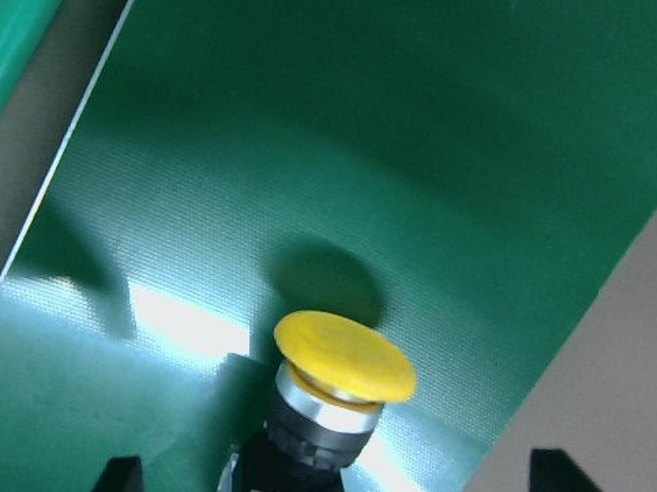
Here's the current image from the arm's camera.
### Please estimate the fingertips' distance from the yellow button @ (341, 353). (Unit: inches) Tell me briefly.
Approximately 1.2 inches.

